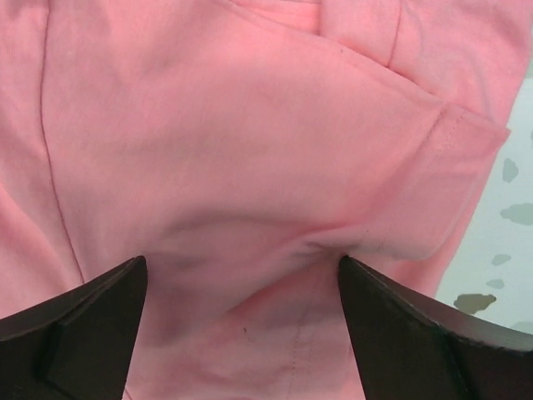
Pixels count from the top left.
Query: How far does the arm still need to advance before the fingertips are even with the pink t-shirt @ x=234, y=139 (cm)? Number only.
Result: 3.0
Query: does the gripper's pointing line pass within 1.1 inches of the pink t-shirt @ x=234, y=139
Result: No
